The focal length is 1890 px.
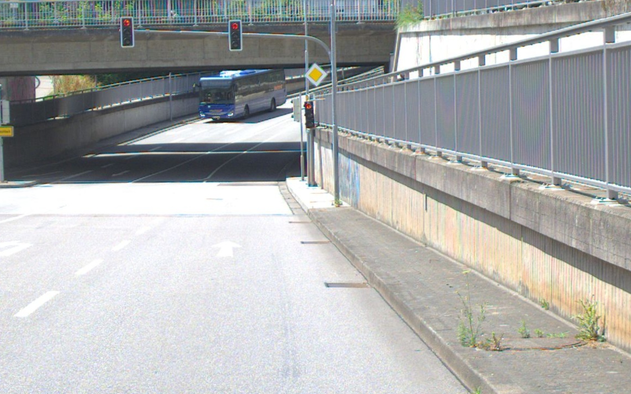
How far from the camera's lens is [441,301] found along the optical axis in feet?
56.4

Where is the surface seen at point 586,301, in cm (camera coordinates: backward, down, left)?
(-1469, 81, -211)

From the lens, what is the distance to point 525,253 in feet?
60.2

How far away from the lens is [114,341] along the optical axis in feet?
49.2

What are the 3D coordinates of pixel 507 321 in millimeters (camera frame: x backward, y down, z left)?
(-15054, 986, -1529)

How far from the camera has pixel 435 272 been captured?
21.0 meters

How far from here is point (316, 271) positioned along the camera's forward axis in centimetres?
2379

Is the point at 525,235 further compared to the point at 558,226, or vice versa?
the point at 525,235

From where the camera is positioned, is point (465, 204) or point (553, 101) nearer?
point (553, 101)

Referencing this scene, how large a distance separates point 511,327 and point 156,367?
2.97 m

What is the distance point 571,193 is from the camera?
15.1m

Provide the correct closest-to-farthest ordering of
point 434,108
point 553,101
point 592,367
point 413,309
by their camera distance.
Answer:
point 592,367 < point 553,101 < point 413,309 < point 434,108

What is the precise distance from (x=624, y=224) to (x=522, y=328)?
2.15 m

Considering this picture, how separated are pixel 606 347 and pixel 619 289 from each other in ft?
1.63

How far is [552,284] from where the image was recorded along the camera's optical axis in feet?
53.6

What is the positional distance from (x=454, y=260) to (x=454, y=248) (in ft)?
7.86

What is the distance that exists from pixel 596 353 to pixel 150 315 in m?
5.69

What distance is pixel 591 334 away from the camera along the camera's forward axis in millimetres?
13844

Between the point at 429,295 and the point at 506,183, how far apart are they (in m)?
1.52

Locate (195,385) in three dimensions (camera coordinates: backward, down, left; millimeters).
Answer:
(-12237, 1217, 777)

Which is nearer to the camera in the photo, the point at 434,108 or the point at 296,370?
the point at 296,370

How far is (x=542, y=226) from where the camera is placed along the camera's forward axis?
54.1 ft

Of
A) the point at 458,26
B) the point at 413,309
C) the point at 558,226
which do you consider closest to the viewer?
the point at 558,226
